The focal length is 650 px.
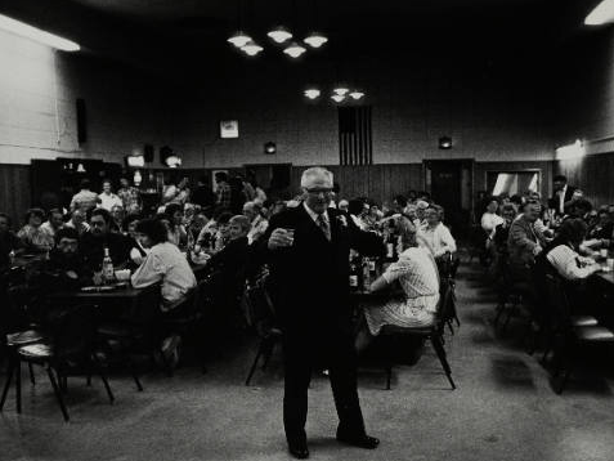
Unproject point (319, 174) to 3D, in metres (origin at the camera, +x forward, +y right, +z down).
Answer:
(3.72, 0.08, -0.32)

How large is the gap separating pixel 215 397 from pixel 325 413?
949 millimetres

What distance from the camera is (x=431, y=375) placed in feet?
17.7

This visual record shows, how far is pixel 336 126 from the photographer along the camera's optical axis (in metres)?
18.1

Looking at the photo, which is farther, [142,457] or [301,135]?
[301,135]

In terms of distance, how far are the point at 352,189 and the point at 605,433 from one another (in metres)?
14.2

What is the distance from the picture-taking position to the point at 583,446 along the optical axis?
152 inches

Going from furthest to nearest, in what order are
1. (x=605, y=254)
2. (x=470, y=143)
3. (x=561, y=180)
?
(x=470, y=143) → (x=561, y=180) → (x=605, y=254)

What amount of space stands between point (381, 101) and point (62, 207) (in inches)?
363

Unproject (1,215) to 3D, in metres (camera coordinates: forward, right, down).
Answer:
(7.91, -3.64, -0.17)

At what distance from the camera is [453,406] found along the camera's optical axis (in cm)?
465

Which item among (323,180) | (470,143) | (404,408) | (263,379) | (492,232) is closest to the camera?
(323,180)

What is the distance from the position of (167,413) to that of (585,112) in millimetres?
11886

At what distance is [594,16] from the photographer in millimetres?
10748

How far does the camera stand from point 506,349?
6.22m

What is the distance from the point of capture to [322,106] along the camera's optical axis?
18141 millimetres

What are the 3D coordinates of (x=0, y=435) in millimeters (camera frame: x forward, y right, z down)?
(4367, -2041, 1371)

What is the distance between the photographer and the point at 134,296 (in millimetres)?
5150

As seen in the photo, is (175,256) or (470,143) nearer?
(175,256)

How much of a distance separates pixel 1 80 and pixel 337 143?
30.0 ft

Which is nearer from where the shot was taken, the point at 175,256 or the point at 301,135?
the point at 175,256

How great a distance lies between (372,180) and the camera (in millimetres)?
17910

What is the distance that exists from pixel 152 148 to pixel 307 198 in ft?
45.4
